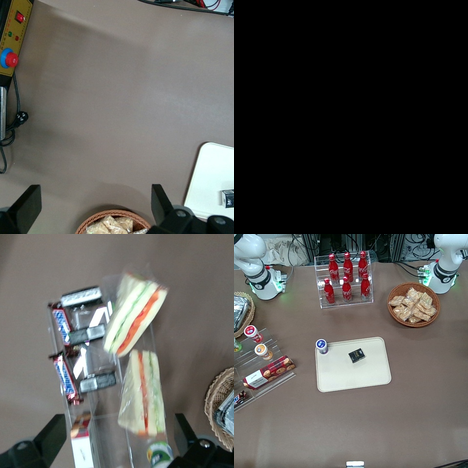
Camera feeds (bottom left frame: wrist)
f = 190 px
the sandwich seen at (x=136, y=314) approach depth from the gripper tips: 0.14 metres
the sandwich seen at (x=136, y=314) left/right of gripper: right
